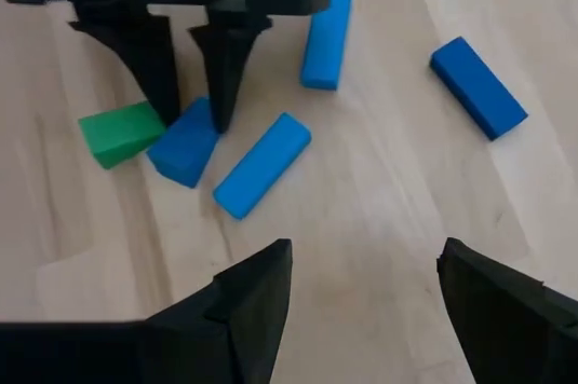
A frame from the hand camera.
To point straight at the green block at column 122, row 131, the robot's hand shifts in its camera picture up.
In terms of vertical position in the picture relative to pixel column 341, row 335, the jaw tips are further up.
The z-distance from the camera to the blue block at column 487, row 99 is 9.0 inches.
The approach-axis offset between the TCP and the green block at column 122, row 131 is 5.7 inches.
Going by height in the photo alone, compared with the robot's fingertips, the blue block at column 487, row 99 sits higher.
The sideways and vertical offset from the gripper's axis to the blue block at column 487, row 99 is 3.5 inches right and 1.3 inches up.
